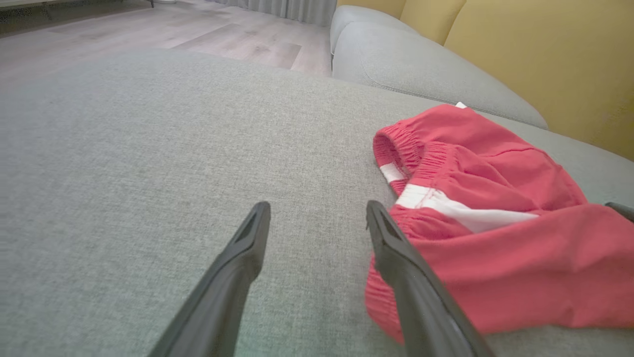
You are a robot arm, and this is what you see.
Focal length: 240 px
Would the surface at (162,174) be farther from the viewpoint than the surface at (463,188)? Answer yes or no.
yes

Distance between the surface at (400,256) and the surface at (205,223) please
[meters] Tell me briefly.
About 0.115 meters, straight-line.

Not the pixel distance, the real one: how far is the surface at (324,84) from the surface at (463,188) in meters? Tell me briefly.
0.267 meters

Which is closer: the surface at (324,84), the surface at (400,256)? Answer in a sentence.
The surface at (400,256) is closer.

